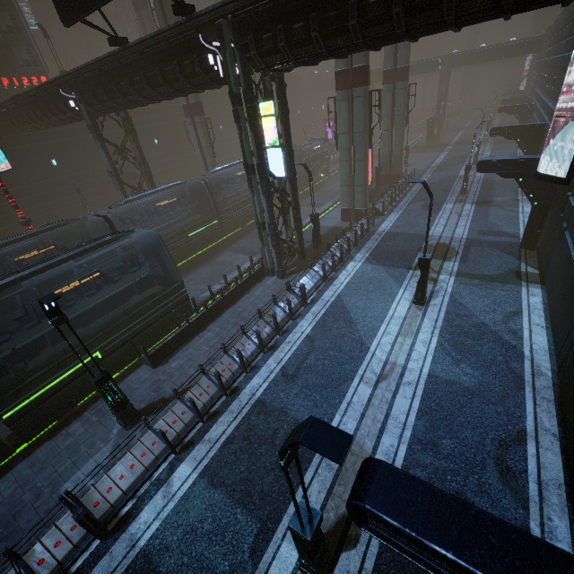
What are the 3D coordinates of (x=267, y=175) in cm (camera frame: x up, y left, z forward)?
(555, 96, 1427)

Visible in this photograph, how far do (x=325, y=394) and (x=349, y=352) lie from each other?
2252mm

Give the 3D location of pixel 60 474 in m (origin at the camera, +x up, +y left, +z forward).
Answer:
(-5.97, 7.20, 9.12)

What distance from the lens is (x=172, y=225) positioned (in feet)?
74.7

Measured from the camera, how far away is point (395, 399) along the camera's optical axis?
31.9 ft

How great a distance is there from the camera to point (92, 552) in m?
7.31

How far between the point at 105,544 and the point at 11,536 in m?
2.91

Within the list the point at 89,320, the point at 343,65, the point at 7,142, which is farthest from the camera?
the point at 7,142

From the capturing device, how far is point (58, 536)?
7.19 meters

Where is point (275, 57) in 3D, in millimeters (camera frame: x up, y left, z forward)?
(8808, 431, 11031)

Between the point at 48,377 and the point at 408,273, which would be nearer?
the point at 48,377

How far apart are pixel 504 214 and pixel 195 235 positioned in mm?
23017

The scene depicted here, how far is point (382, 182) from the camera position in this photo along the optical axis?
30.9 meters

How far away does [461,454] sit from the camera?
8.00 m

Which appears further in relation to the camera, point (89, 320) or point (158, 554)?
point (89, 320)

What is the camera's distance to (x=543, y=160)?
46.1 feet

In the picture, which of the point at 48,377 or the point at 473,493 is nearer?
the point at 473,493

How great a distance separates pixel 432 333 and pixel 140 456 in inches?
452

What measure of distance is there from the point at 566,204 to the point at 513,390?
8.56 metres

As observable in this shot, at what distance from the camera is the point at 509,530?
2869 millimetres

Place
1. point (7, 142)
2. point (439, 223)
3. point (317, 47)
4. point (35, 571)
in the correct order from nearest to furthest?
1. point (35, 571)
2. point (317, 47)
3. point (439, 223)
4. point (7, 142)

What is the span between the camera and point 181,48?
489 inches

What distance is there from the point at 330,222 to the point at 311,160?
14.8 metres
